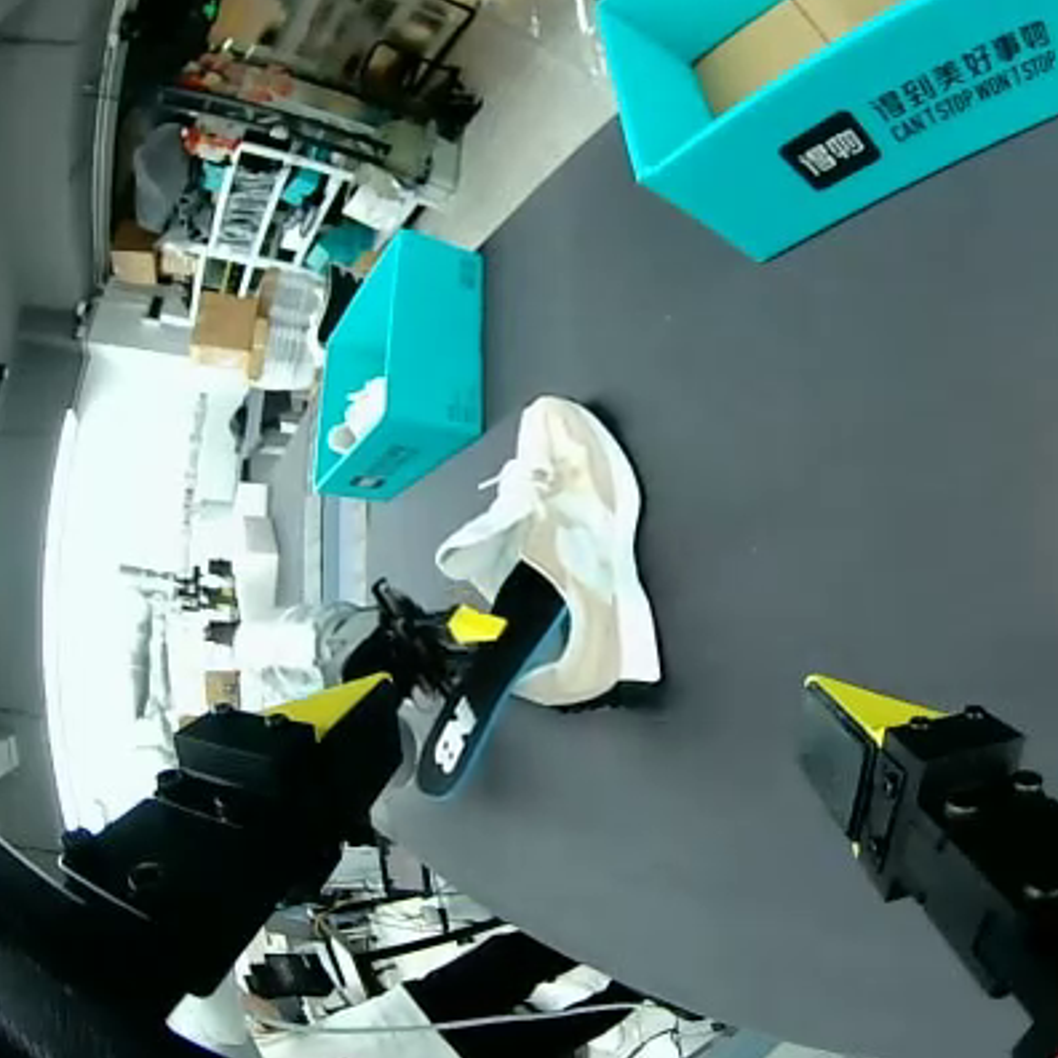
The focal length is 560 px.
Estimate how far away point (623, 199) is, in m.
0.557
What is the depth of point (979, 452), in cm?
28.0
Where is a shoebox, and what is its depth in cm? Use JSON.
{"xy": [407, 329], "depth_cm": 67.3}
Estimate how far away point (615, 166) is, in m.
0.578
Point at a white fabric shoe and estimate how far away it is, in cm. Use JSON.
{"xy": [559, 516], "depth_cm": 44.6}
